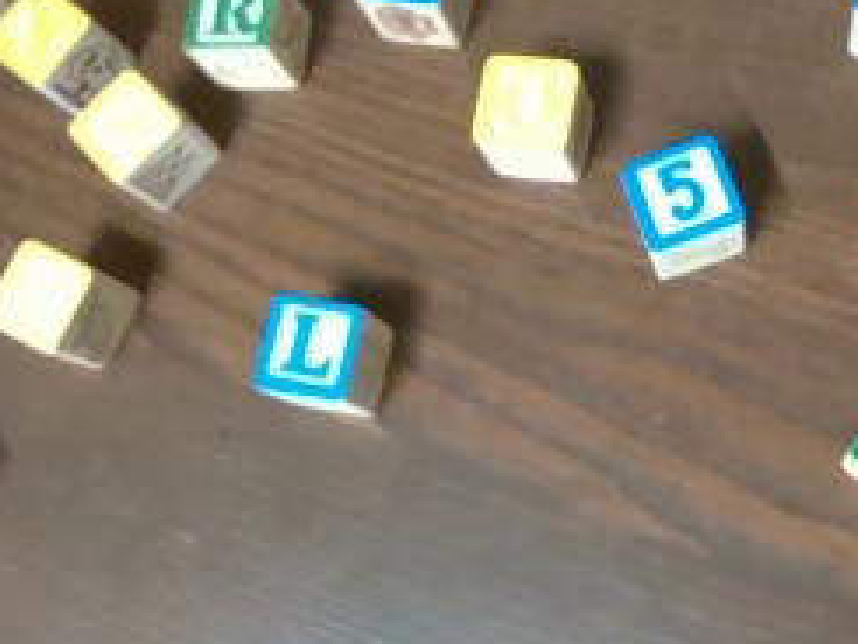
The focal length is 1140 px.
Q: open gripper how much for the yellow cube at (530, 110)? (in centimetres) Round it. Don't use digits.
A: four centimetres
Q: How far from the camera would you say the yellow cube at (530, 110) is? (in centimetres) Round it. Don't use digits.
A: thirty-five centimetres
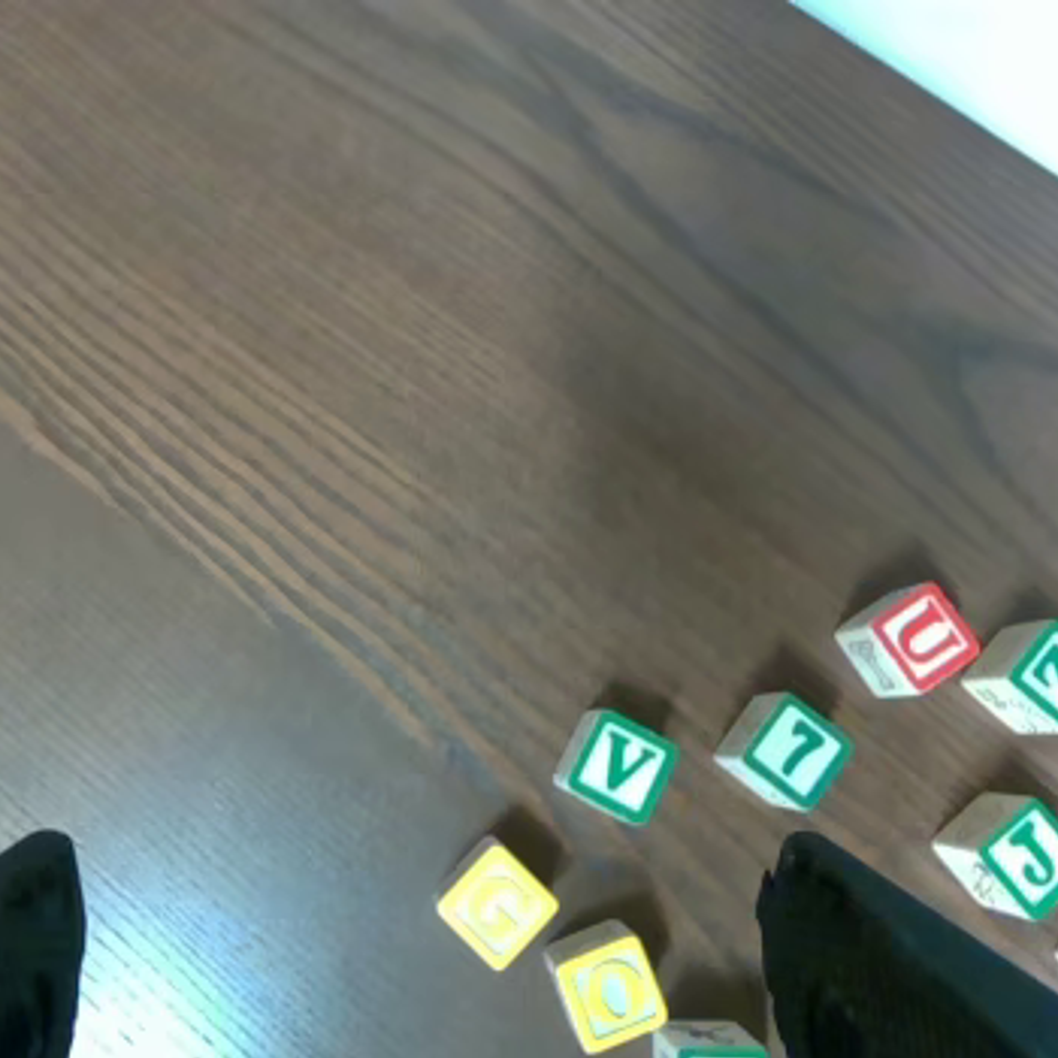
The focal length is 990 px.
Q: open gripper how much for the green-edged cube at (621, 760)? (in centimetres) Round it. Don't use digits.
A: four centimetres
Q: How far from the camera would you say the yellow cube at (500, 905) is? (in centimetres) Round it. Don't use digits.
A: thirty-three centimetres
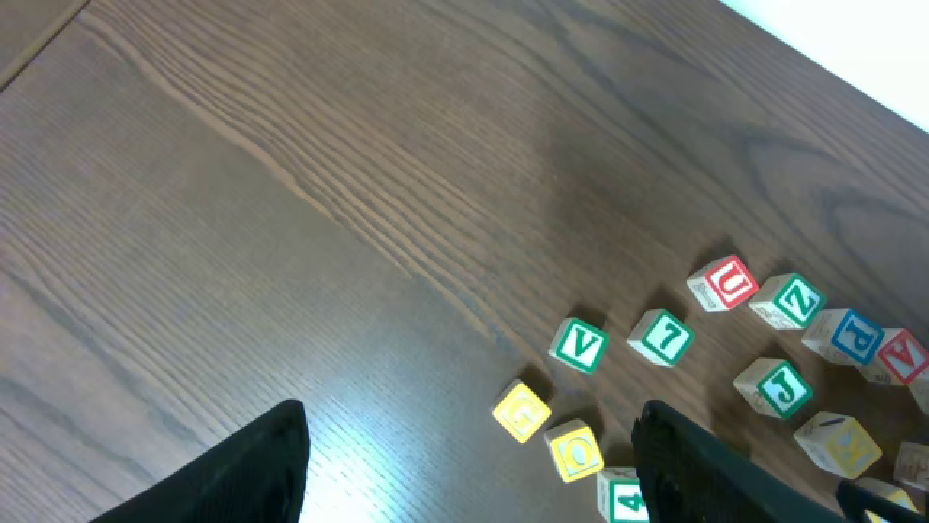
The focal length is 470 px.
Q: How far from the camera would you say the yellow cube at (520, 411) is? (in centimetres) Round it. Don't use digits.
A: thirty-two centimetres
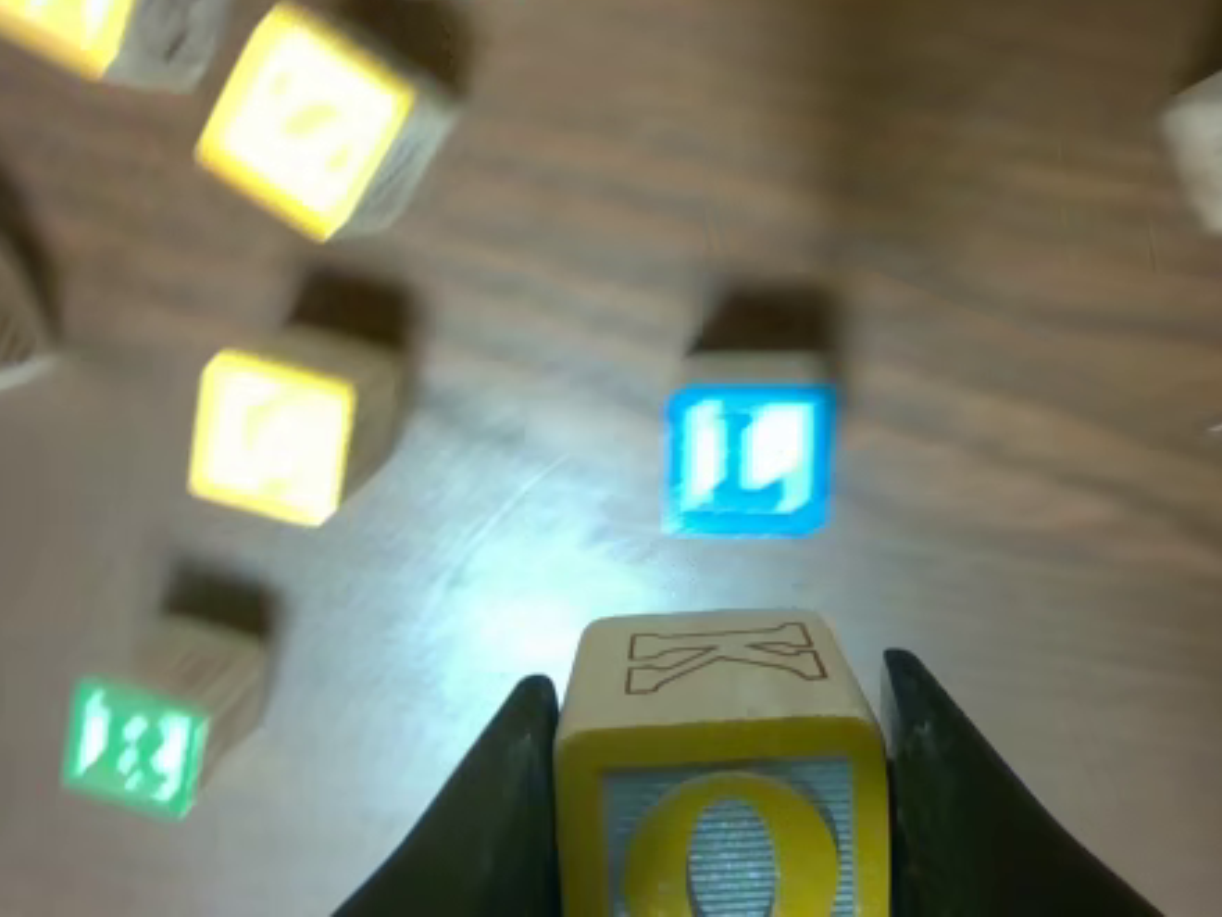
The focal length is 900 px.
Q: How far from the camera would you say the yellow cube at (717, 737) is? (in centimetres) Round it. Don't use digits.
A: eight centimetres
